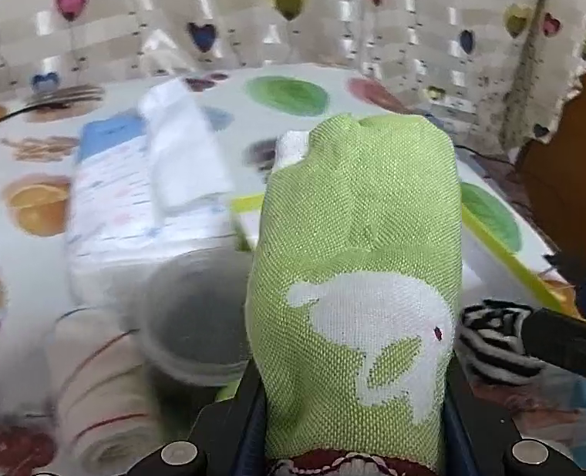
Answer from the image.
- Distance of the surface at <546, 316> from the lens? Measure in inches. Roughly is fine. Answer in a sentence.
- In this image, the depth of the surface at <546, 316> is roughly 6in.
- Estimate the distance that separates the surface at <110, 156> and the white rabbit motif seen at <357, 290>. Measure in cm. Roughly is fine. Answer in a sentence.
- In the real scene, the surface at <110, 156> and the white rabbit motif seen at <357, 290> are separated by 21cm, point to point.
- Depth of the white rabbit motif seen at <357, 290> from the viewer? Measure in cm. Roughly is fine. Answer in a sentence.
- The estimated depth of the white rabbit motif seen at <357, 290> from the camera is 10cm.
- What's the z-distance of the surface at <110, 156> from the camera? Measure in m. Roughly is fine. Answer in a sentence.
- The surface at <110, 156> lies at roughly 0.26m from the camera.
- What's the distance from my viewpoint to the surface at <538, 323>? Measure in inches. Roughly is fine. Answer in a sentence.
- From where the picture was taken, the surface at <538, 323> is about 6in away.
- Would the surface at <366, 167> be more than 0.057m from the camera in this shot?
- yes
